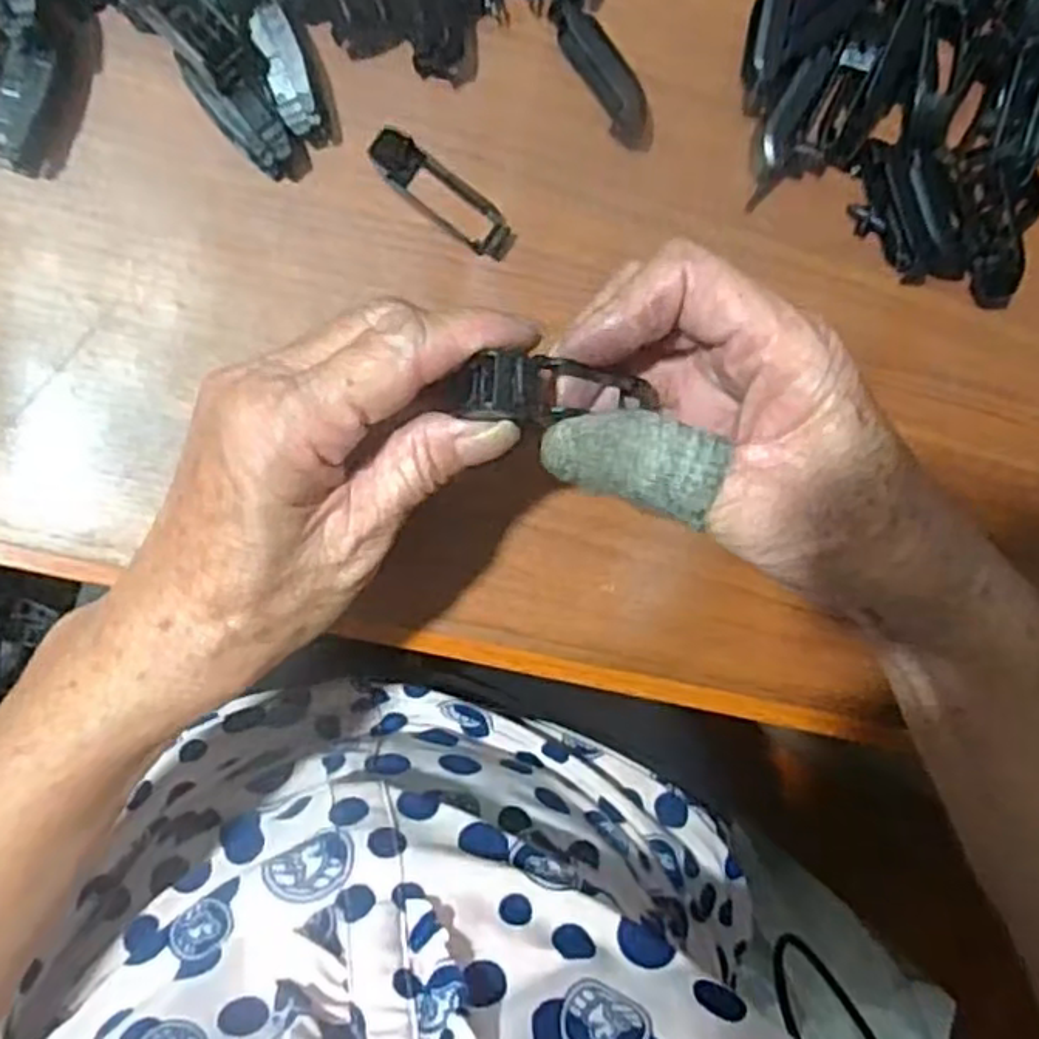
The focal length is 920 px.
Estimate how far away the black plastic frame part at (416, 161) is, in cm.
33.6
